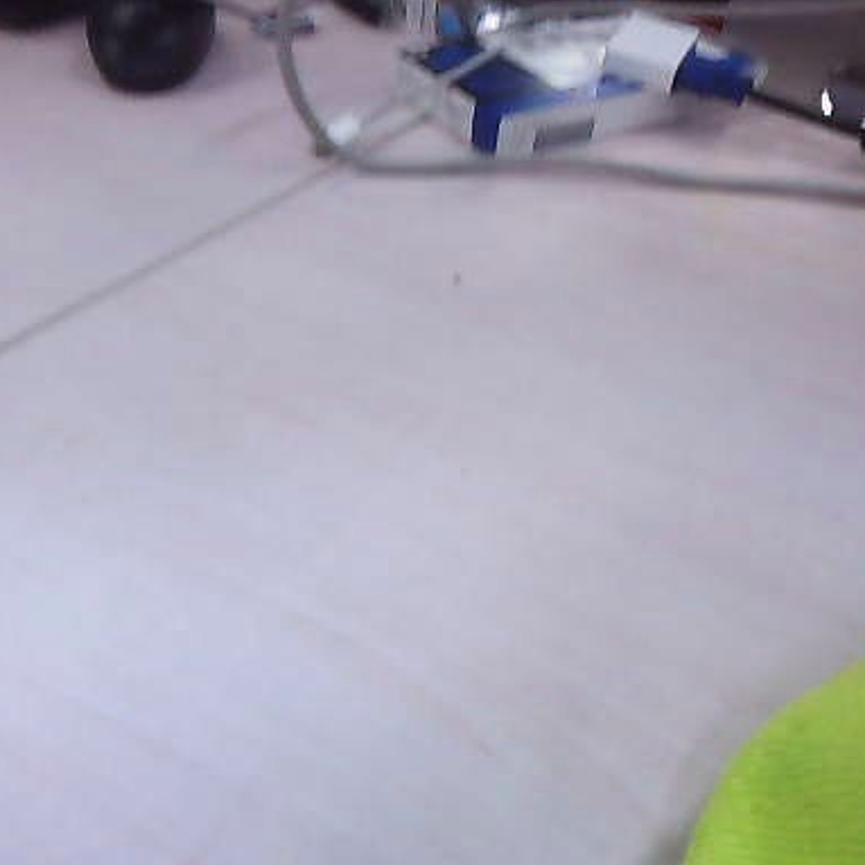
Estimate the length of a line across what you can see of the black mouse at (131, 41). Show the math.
Real span ≈ 6.0 cm
Edges: (88, 38), (209, 48)
Apparent span = sqrt((209 - 88)^2 + (48 - 38)^2) = 121 px
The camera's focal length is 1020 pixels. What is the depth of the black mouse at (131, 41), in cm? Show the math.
Distance = focal length * real span / apparent span = 1020 * 6.0 / 121 = 50.6 cm
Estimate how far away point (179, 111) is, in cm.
51.4
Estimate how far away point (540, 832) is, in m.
0.232
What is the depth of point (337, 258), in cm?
41.9
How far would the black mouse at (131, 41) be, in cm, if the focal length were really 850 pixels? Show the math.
Distance = focal length * real span / apparent span = 850 * 6.0 / 121 = 42.1 cm
